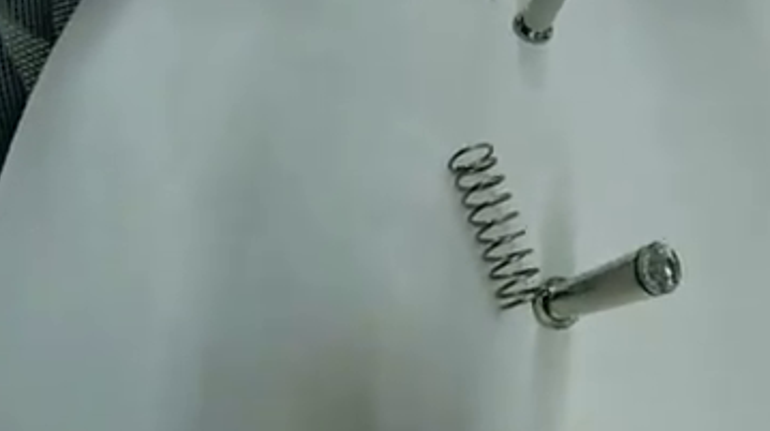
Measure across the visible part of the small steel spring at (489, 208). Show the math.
True size ≈ 5.7 cm
Edge pixels: (467, 146), (525, 303)
Size in the image = √((525 − 467)² + (303 − 146)²) = 167 px
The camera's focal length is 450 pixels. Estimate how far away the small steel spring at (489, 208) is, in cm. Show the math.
Distance from the camera = focal length × true size / size in the image = 450 × 5.7 / 167 = 15.4 cm
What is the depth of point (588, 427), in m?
0.14
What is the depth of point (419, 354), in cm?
13.7
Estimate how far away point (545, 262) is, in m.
0.15
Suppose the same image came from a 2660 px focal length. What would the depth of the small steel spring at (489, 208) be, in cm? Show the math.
Distance from the camera = focal length × true size / size in the image = 2660 × 5.7 / 167 = 90.8 cm
